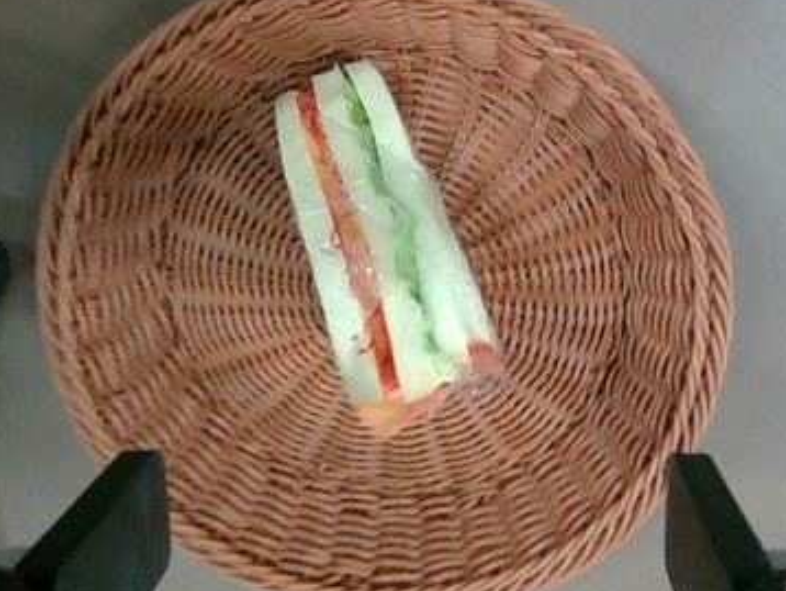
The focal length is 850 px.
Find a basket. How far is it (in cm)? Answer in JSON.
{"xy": [181, 310], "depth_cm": 40.6}
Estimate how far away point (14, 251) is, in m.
0.415
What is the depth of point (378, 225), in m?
0.310
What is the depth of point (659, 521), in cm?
43.1
